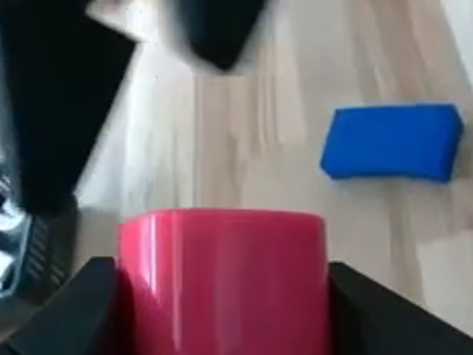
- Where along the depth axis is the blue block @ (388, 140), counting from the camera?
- 0.317 meters
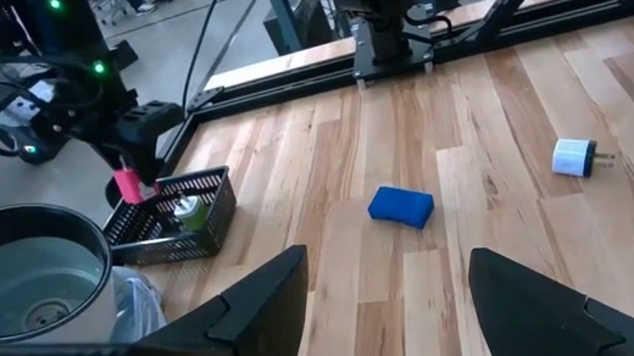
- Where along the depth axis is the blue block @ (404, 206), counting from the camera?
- 0.405 meters
